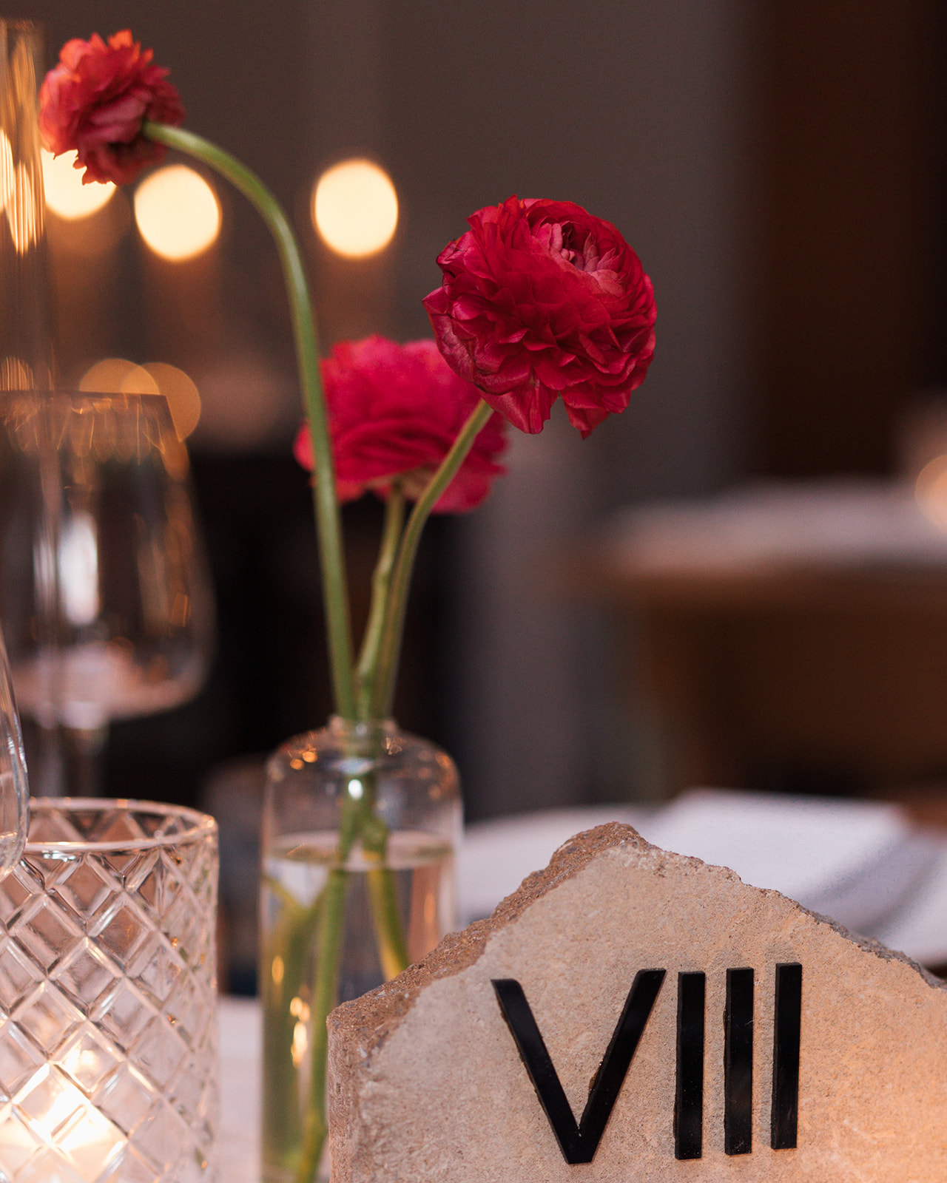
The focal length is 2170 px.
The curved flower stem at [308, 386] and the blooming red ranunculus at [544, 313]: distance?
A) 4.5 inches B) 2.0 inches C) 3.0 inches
A)
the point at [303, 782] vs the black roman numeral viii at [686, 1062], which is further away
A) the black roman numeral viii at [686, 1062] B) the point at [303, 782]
B)
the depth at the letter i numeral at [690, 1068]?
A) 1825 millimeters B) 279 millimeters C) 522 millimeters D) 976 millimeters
C)
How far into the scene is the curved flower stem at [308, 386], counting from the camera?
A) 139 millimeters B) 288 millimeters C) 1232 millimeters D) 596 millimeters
D)
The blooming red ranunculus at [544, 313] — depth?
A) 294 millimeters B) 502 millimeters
B)
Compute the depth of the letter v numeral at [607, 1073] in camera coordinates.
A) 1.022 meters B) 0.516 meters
B)
